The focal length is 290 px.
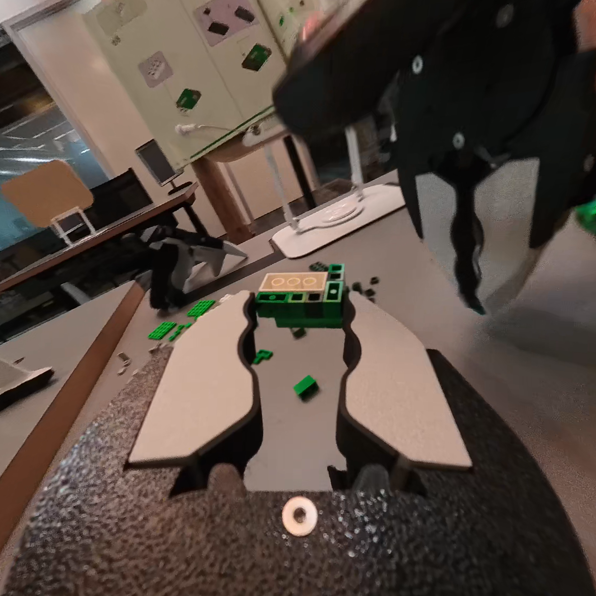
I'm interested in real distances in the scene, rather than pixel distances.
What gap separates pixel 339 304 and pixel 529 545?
0.301 feet

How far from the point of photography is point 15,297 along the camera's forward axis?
150.94 inches

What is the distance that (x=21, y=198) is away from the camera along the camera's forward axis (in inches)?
57.71

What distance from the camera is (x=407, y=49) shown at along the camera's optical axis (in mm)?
97

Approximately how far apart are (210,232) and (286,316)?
12.743 ft

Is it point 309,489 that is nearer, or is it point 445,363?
point 445,363

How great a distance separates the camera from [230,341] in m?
0.094

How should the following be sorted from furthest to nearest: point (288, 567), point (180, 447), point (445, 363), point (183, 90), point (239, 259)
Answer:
point (239, 259) > point (183, 90) > point (445, 363) > point (180, 447) > point (288, 567)

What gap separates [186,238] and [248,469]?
1.192 feet

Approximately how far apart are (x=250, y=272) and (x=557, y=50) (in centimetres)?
38.7

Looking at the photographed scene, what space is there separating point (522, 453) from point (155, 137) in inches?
17.35

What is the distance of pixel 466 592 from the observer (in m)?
0.039

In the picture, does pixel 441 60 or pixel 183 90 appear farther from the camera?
pixel 183 90

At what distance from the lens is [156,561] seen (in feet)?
0.137

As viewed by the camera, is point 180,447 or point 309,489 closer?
point 180,447

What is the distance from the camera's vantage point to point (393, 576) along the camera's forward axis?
4.1 centimetres

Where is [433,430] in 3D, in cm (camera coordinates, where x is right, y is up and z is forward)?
(3.2, -3.1, 6.7)

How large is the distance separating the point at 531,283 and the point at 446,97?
152 millimetres

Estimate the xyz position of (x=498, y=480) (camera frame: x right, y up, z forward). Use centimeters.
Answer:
(4.1, -3.7, 5.7)

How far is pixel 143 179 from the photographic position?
3.435 meters

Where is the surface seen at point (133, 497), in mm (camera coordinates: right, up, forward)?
(-32, -38, 53)

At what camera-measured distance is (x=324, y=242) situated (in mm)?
432

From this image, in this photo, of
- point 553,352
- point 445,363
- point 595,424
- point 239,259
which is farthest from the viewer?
point 239,259
